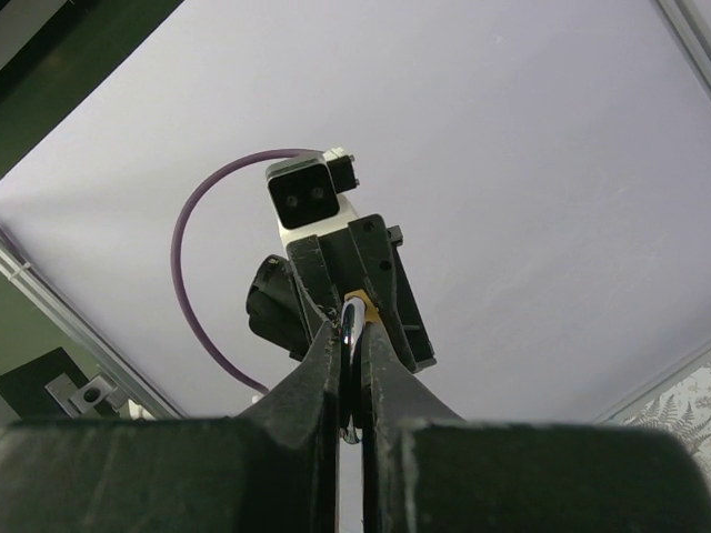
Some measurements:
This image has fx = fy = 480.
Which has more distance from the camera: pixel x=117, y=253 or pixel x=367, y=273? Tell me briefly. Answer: Pixel x=117, y=253 is more distant.
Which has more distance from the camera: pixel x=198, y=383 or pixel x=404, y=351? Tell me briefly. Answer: Pixel x=198, y=383 is more distant.
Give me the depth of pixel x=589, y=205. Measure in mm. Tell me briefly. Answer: Somewhere near 770 mm.
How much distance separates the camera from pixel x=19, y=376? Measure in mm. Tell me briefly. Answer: The depth is 730 mm.
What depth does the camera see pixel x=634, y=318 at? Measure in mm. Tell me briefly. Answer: Approximately 815 mm.
